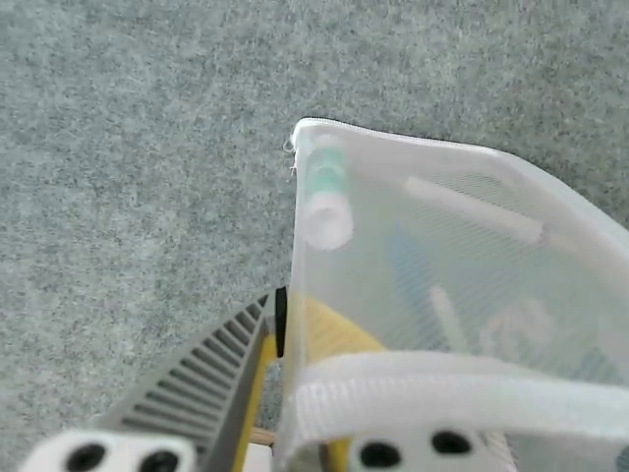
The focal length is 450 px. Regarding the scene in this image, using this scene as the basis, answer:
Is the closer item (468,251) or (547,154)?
(468,251)

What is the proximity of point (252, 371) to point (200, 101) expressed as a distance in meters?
0.185

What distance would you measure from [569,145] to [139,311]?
0.845ft

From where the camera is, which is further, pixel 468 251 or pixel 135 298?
pixel 135 298

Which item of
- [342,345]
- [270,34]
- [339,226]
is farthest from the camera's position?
[270,34]

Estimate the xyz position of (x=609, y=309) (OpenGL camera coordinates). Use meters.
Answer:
(0.133, -0.035, -0.194)

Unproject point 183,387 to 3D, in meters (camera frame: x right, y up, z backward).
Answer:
(-0.018, -0.024, -0.068)

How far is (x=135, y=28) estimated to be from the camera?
0.223 metres

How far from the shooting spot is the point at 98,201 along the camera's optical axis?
0.239m

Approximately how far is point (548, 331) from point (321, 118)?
0.148 meters

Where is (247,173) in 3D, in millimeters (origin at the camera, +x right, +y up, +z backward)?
(-30, 30, -241)

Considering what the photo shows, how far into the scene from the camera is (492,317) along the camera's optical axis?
193mm

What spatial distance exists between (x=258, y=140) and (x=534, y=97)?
0.151 m

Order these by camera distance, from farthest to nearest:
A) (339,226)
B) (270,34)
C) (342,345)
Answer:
1. (270,34)
2. (339,226)
3. (342,345)

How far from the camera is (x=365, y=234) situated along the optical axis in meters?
0.181

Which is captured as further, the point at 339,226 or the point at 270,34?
the point at 270,34

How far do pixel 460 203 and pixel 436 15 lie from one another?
10.9 centimetres

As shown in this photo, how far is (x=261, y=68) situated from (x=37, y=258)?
157mm

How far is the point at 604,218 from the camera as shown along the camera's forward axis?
220mm

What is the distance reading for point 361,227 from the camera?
7.13 inches

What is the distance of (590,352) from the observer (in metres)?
0.190

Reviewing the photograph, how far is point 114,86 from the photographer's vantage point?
0.749ft

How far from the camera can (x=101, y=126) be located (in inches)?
9.14
